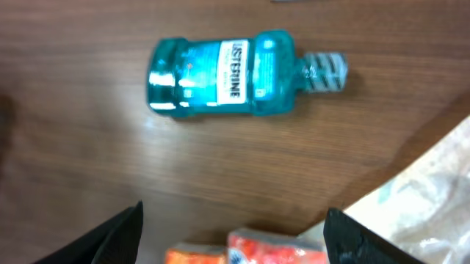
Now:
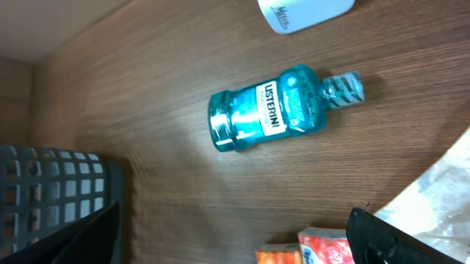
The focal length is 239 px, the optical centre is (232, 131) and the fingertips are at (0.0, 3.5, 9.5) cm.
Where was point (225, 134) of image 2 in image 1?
[165, 91]
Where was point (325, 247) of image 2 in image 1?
[261, 255]
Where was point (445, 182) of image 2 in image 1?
[406, 196]
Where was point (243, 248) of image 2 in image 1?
[150, 245]
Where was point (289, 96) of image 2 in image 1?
[262, 60]
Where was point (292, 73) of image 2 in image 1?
[271, 36]
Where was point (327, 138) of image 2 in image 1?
[288, 127]
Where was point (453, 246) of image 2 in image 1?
out of view
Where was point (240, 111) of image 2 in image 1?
[194, 65]
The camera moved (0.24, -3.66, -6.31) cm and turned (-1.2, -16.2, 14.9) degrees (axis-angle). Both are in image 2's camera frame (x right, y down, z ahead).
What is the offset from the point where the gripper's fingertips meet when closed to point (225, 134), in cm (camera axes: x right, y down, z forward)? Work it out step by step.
Match in image 1: (165, 91)
Lens distortion: small
Without the rotation = (165, 91) rotated by (1.2, 16.2, -14.9) degrees = (225, 97)
Shift in y = 97 - 134 = -37 px
Pixels from centre = 97 - 131 = -34 px
Depth = (focal length * move down - pixels from centre * move ahead) / shift = (239 * (-3.66) - (-34) * (-6.31)) / (-37) = (-874.74 - 214.54) / (-37) = -1089.28 / (-37) = 29.4 cm
Right of the camera = (x - centre x) * depth / focal length = (225 - 232) * 29.4 / 239 = -0.9 cm
Down from the camera = (y - centre y) * depth / focal length = (134 - 131) * 29.4 / 239 = 0.4 cm
Offset = (right, down, depth) - fingertips = (-0.9, 0.4, 29.4) - (0.0, 3.5, 9.5) = (-0.9, -3.1, 19.9) cm
Is that point where the fingertips would close? no
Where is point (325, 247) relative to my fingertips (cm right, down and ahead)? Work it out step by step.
Match in image 1: (261, 255)
Lens distortion: small
Without the rotation = (261, 255) rotated by (1.2, 16.2, -14.9) degrees = (367, 239)
Shift in x = 367 - 325 = 42 px
Pixels from centre = 367 - 232 = 135 px
Depth = (focal length * move right - pixels from centre * move ahead) / shift = (239 * 0.24 - 135 * (-6.31)) / 42 = (57.36 - (-851.85)) / 42 = 909.21 / 42 = 21.6 cm
Right of the camera ~ 8.5 cm
Down from the camera ~ 10.6 cm
Offset = (right, down, depth) - fingertips = (8.5, 10.6, 21.6) - (0.0, 3.5, 9.5) = (8.5, 7.1, 12.1) cm
Is that point where the fingertips would close? no
